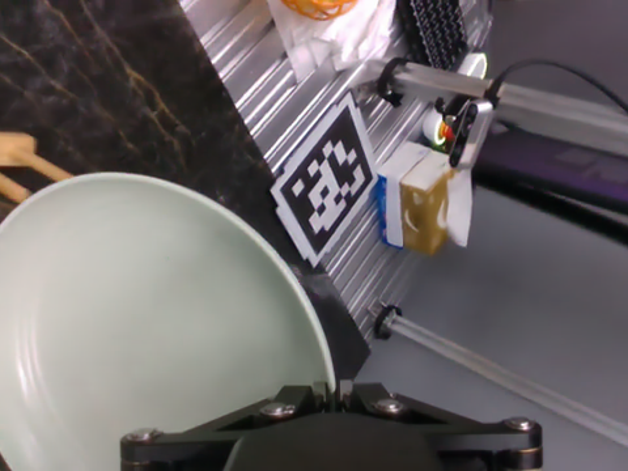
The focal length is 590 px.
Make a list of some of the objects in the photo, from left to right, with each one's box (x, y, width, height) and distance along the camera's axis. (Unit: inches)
white plastic bag: [268, 0, 127, 81]; 28.0 in
tissue box: [375, 143, 78, 112]; 33.6 in

